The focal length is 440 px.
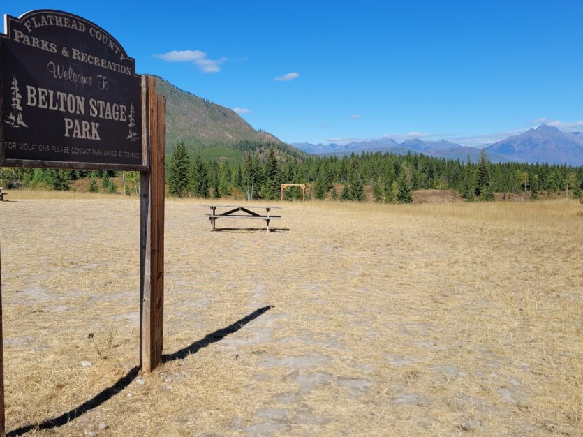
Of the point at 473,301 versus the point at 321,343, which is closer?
the point at 321,343

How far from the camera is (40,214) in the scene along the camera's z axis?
61.9 feet

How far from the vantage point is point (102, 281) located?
755 centimetres

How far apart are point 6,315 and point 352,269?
652 centimetres

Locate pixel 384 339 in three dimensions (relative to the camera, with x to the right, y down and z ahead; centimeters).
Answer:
(111, 145, 528)

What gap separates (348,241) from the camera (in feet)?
47.2

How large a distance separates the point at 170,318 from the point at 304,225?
13.3 metres

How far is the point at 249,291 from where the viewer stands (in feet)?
24.3

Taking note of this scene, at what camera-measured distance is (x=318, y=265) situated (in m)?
9.94

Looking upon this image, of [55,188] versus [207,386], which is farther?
[55,188]

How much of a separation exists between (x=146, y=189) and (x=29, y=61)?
1446mm

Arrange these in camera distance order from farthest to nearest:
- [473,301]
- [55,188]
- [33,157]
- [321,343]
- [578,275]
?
[55,188], [578,275], [473,301], [321,343], [33,157]

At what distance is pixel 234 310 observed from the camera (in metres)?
6.31

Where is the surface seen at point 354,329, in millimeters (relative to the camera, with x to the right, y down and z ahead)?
(797, 1420, 5599)

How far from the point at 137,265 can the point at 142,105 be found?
18.6ft

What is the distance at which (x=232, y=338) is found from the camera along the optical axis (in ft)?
17.1

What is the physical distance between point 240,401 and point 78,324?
9.22 feet

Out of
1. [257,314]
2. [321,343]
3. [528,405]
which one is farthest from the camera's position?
[257,314]

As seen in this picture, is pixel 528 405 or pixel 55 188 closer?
pixel 528 405

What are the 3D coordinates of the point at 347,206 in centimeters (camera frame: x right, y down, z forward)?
(409, -88, 3244)

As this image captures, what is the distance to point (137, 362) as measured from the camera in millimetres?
4402

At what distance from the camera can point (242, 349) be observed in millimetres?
4853

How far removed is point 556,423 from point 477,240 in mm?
12960
